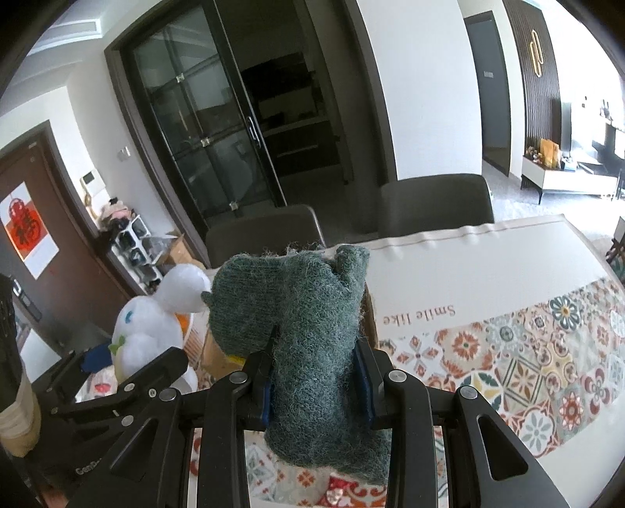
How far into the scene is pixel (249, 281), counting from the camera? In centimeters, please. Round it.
13 centimeters

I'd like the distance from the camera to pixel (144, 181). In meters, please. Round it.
1.33 meters

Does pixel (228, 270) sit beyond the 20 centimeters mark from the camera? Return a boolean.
false

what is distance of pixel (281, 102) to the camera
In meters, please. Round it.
2.72 meters

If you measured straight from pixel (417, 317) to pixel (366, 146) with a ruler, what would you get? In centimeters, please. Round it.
131 centimeters

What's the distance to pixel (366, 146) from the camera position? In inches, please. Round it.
54 inches

